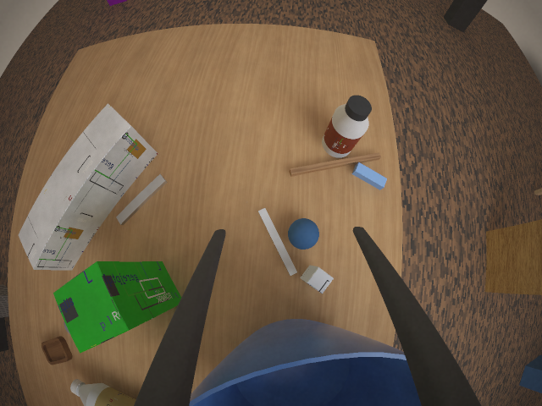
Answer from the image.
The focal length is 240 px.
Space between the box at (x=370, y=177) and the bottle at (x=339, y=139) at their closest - 2 centimeters
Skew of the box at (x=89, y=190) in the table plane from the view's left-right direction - 51°
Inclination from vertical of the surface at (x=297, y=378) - 90°
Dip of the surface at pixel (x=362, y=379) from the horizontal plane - 79°
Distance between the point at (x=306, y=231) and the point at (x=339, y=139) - 13 centimeters
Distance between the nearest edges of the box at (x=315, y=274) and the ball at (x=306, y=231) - 2 centimeters
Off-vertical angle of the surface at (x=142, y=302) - 0°
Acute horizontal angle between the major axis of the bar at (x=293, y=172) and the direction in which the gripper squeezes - 12°
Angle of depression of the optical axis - 77°
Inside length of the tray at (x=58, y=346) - 7 centimeters
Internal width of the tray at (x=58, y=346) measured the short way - 3 centimeters
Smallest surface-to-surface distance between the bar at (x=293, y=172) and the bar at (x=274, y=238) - 6 centimeters
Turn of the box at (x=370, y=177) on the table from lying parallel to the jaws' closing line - 29°
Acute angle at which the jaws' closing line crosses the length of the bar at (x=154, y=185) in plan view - 42°
